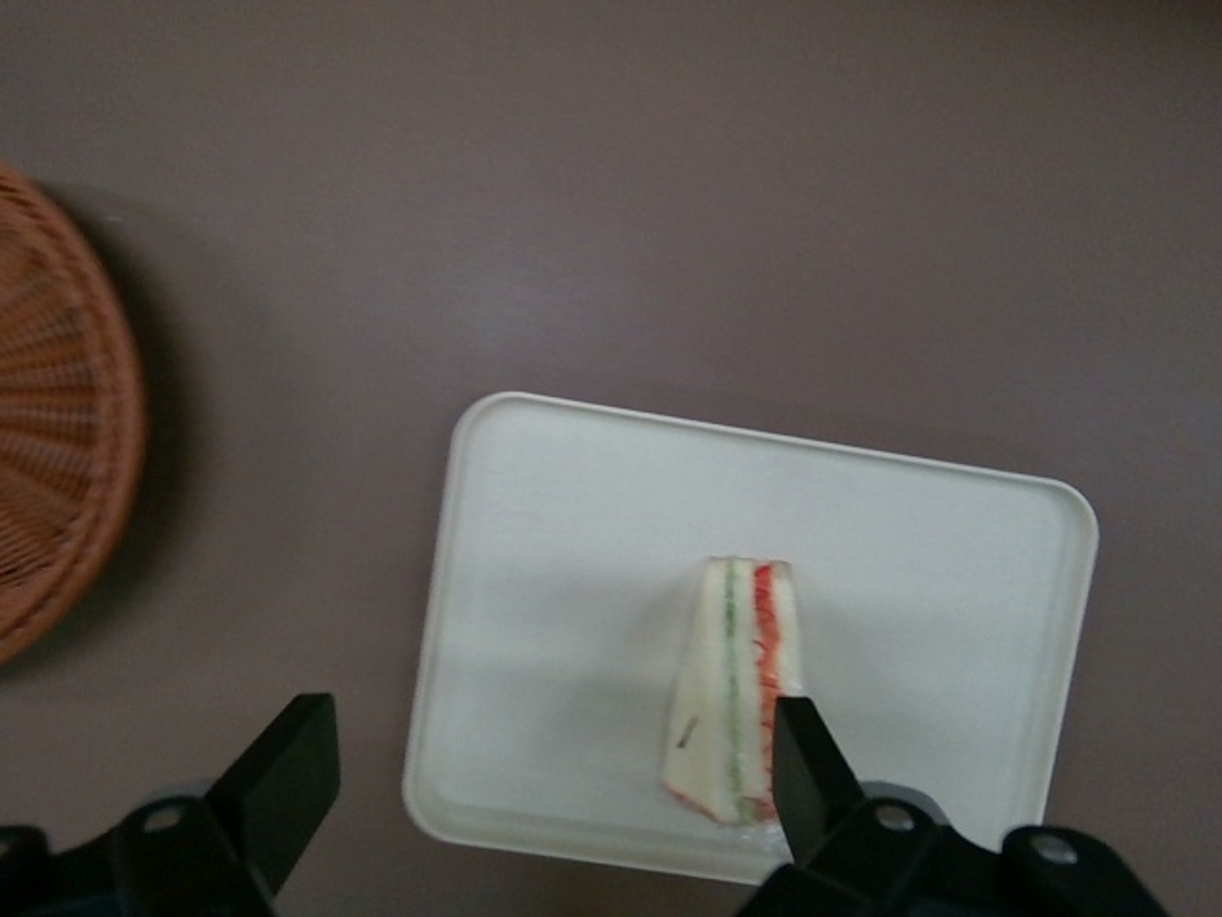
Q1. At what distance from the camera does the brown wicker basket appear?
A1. 16.0 inches

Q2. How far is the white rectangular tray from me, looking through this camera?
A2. 17.4 inches

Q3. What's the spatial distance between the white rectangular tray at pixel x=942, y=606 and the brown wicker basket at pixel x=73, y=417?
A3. 20.0 inches

